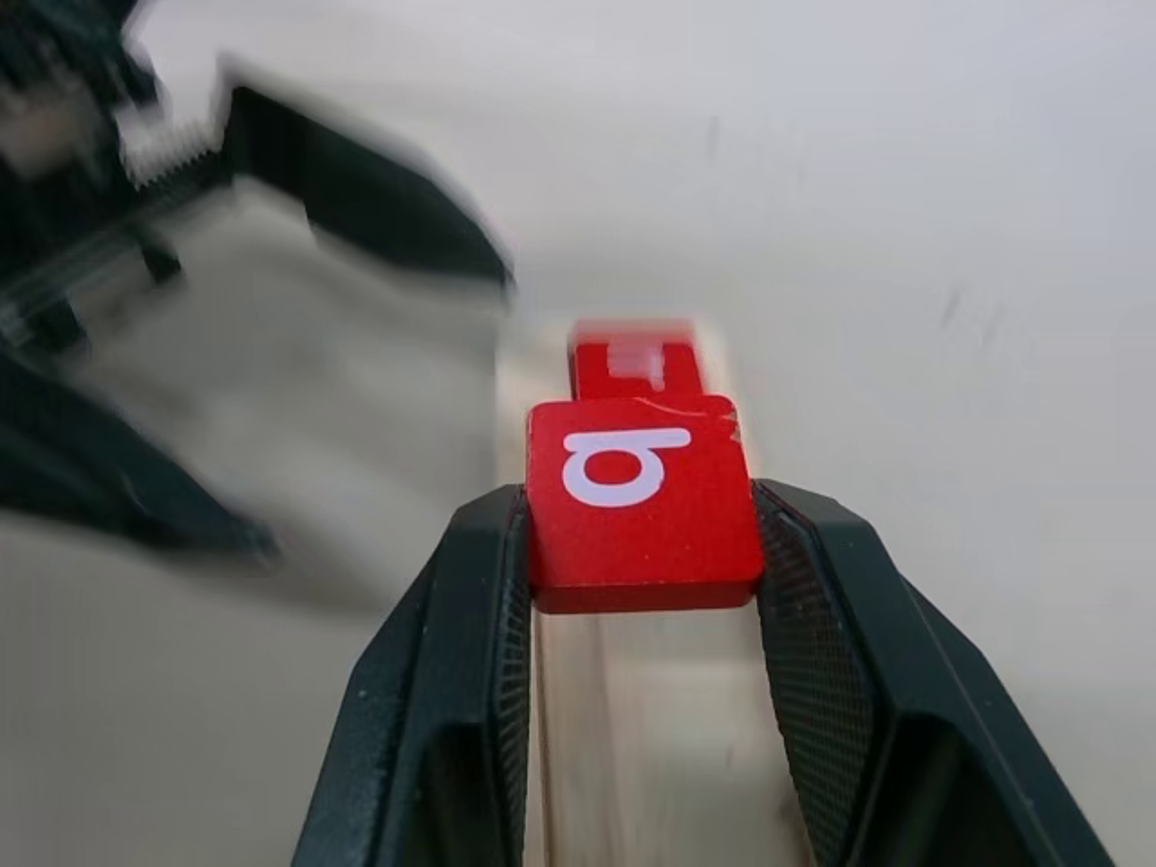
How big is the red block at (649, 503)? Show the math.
True size ≈ 2.9 cm
Edge pixels: (530, 508), (752, 499)
Size in the image = √((752 − 530)² + (508 − 499)²) = 222 px
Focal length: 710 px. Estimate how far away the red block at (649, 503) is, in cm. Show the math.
Distance from the camera = focal length × true size / size in the image = 710 × 2.9 / 222 = 9.3 cm
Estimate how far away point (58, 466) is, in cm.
9.9
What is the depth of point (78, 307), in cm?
14.4
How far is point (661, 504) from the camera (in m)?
0.093
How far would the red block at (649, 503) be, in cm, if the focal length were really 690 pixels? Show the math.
Distance from the camera = focal length × true size / size in the image = 690 × 2.9 / 222 = 9.0 cm
